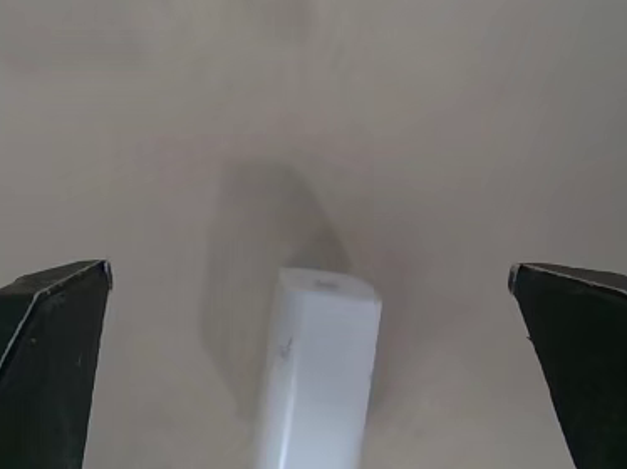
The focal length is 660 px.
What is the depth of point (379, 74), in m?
0.171
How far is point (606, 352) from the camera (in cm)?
7.9
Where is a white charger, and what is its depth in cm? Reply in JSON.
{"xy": [327, 314], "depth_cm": 14.1}
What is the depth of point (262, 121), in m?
0.170
